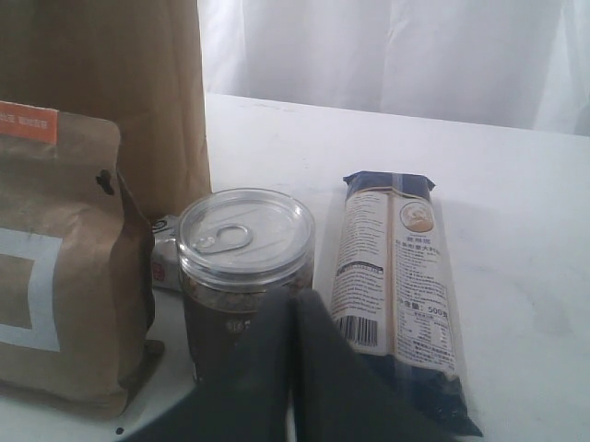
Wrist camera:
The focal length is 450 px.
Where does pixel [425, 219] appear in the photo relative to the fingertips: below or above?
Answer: above
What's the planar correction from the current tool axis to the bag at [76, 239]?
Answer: left by 114 mm; down by 32 mm
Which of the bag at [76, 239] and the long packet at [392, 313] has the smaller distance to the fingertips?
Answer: bag
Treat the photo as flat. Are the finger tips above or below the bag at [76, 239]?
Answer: below
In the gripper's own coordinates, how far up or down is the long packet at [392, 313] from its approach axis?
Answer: down by 118 mm
